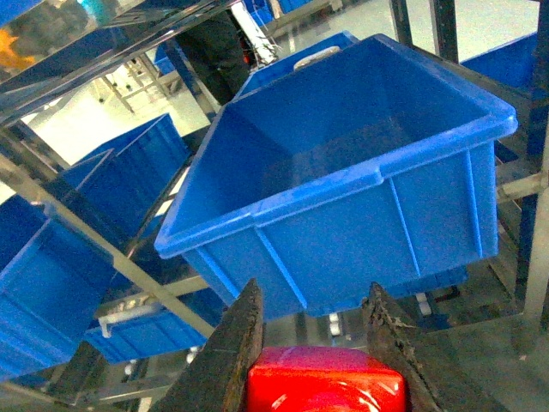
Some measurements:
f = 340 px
Question: Please determine whether the red block at (326,387) is closer to the camera than the point at (349,232).
A. Yes B. No
Answer: A. Yes

Question: Which one is farther, camera-wise: the point at (64,247) or the point at (485,240)?
A. the point at (64,247) B. the point at (485,240)
Answer: A. the point at (64,247)

Question: Given 0.7m, is the point at (184,196) nearer the camera than that?
A. Yes B. No
Answer: A. Yes

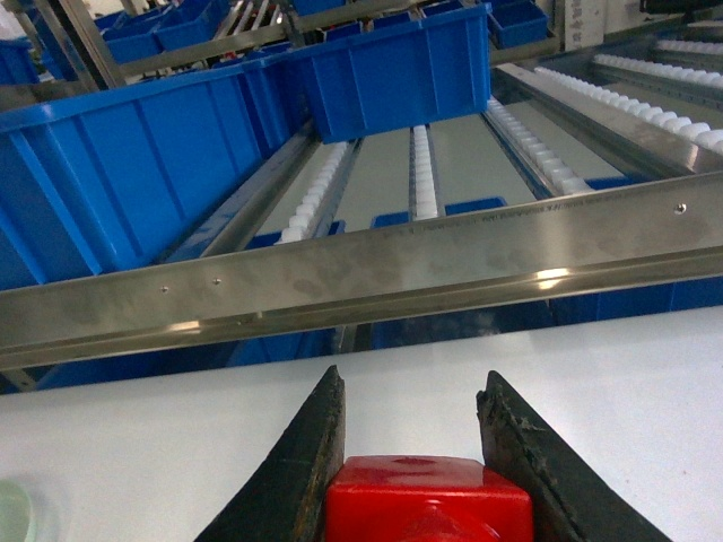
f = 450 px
Question: Please determine whether the point at (305,75) is closer to the camera than the white table at (564,374).
A. Yes B. No
Answer: B. No

Question: Which one is farther, camera-wise: the red block at (430,496) or the point at (576,228)?
A. the red block at (430,496) B. the point at (576,228)
Answer: B. the point at (576,228)

Question: Given 0.3m, is the point at (585,223) nearer the camera than that?
A. Yes B. No
Answer: B. No

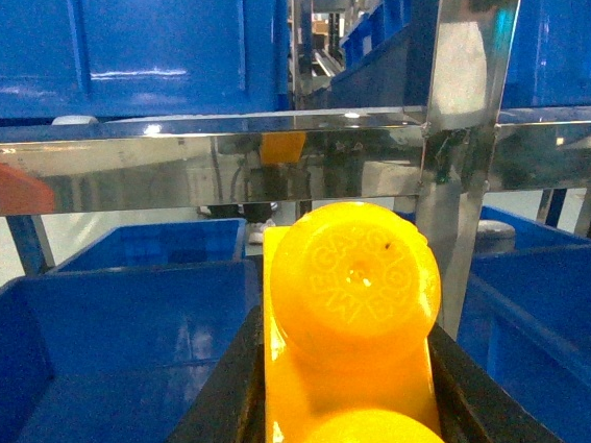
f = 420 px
Question: Please determine whether the point at (497,103) is closer to the camera than the orange-yellow block at (354,334).
A. No B. Yes
Answer: A. No

Question: Which one is farther, camera-wise: the point at (553,82) or the point at (442,126)?
A. the point at (442,126) B. the point at (553,82)
Answer: B. the point at (553,82)

Question: Given 0.4m, is the point at (62,375) nearer the camera than that?
A. No B. Yes
Answer: A. No

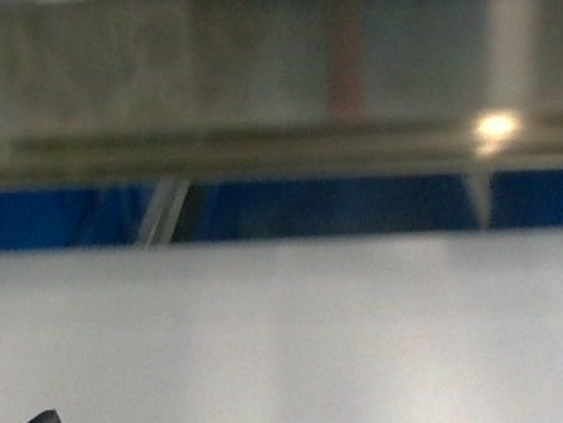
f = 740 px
Question: Please determine whether the point at (425,269) is closer to the camera than the point at (264,385).
A. Yes B. No
Answer: B. No

Question: Which one is farther, camera-wise: the point at (416,103) or the point at (354,280)?
A. the point at (354,280) B. the point at (416,103)
Answer: A. the point at (354,280)

Question: Given 0.19m, is the point at (378,333) nearer the camera than that?
A. Yes B. No
Answer: B. No

